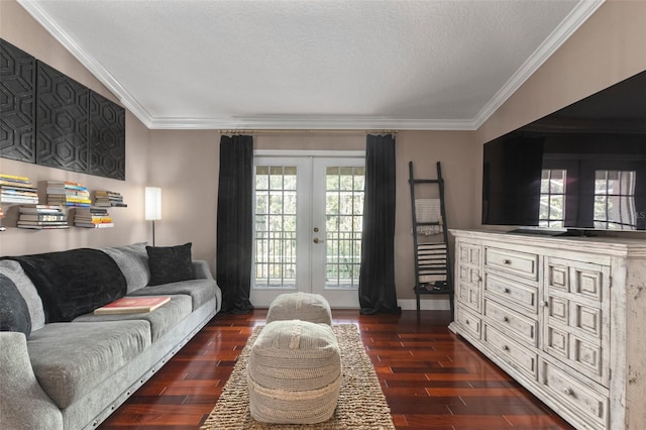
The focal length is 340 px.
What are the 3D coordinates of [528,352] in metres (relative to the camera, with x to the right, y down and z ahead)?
(1.42, 0.95, 2.36)

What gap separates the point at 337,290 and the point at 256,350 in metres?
2.61

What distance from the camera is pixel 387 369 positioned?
2.68 m

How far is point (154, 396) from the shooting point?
2.28 metres

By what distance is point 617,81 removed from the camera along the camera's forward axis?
84.2 inches

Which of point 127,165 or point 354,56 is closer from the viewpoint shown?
point 354,56

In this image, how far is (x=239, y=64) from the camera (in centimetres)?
305

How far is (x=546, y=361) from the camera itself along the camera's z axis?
86.1 inches

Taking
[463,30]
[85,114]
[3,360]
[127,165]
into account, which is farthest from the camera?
[127,165]

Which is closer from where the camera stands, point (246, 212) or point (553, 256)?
point (553, 256)

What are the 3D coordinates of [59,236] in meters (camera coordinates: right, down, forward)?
(-2.22, 0.18, 2.88)

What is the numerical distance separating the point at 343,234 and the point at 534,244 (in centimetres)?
246

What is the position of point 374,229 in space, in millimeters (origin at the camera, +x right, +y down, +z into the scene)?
(659, 185, 4332)

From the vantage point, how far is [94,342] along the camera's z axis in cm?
186

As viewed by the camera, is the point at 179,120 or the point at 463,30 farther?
the point at 179,120

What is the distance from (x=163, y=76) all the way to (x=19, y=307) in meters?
2.33

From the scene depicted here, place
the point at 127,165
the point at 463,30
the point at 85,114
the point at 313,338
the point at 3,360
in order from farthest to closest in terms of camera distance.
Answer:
the point at 127,165 → the point at 85,114 → the point at 463,30 → the point at 313,338 → the point at 3,360

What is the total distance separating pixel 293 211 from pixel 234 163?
98cm

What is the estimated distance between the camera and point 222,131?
4461 mm

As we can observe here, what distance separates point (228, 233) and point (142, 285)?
4.04 feet

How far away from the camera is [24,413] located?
1414 millimetres

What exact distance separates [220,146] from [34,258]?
8.07 ft

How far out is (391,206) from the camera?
14.3ft
